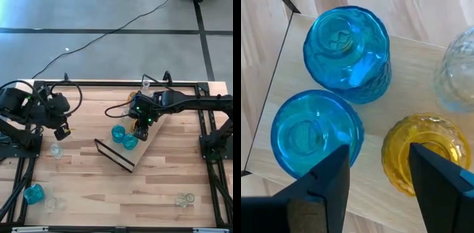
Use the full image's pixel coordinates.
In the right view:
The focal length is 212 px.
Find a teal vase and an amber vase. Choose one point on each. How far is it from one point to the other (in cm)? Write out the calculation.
Teal vase: at (317, 133), depth ~ 13.9 cm
Amber vase: at (441, 131), depth ~ 13.1 cm
Gap across the image ~ 7.8 cm
Depth gap = 13.9 - 13.1 = 0.8 cm
Straight-line distance = sqrt(gap across the image**2 + depth gap**2) = sqrt(7.8**2 + 0.8**2) = 7.8 cm
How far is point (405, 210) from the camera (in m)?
0.217
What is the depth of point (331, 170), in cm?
7.4
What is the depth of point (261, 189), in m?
0.293
